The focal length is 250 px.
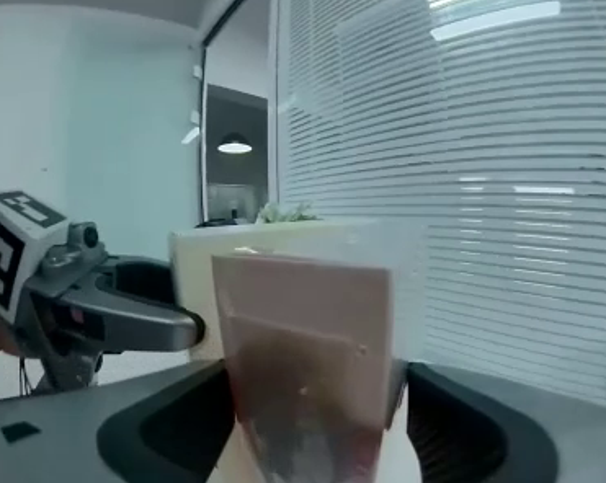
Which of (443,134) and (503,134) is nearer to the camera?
(503,134)

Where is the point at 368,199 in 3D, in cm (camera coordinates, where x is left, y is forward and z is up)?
(-16.6, 61.1, 10.7)

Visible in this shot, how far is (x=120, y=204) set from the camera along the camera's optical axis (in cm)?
128.8

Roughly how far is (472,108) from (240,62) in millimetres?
1991

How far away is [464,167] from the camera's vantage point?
16.68 inches

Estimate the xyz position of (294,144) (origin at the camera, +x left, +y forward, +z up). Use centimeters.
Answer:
(3.0, 80.4, 32.9)

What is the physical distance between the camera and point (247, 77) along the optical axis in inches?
71.10

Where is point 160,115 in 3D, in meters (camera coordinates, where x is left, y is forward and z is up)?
(0.925, 1.389, 0.817)

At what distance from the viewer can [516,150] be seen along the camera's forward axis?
1.127 feet

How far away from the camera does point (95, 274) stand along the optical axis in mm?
149

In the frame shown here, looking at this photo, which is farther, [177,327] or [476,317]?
[476,317]

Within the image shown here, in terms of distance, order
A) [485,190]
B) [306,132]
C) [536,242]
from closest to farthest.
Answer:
[536,242] → [485,190] → [306,132]

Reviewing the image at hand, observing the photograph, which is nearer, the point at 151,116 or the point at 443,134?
the point at 443,134

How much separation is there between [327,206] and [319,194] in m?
0.050

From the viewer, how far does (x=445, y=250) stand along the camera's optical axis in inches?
18.50

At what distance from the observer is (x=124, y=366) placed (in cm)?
48.0

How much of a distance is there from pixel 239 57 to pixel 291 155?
62.51 inches

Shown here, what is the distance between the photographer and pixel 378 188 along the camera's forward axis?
586mm

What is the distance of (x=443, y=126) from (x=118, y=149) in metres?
1.648

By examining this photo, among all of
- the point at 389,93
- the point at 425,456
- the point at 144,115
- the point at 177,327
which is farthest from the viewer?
the point at 144,115

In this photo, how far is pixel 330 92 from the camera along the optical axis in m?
0.671

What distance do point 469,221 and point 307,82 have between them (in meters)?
0.657
